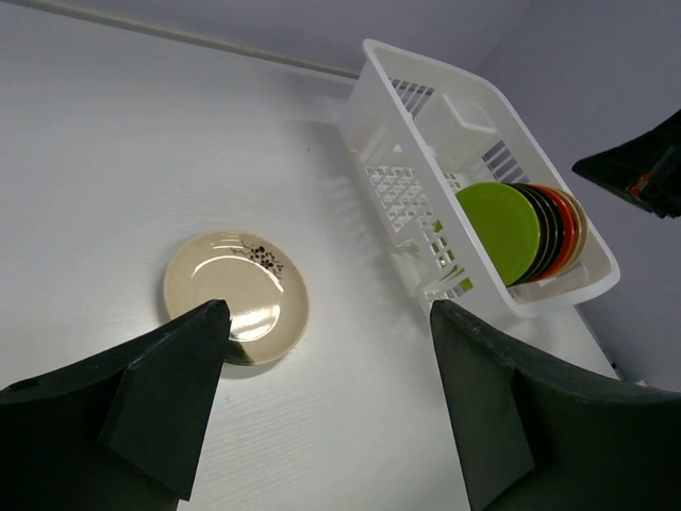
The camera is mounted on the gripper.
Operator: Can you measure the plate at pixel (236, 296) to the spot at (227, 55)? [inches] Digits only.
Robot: 16.2
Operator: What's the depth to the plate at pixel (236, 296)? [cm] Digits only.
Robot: 43.2
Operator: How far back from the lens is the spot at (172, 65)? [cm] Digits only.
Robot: 56.3
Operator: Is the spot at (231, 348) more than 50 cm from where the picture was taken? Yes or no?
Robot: No.
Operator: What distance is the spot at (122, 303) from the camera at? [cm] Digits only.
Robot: 37.7
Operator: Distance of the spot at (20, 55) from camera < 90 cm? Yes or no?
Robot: Yes.
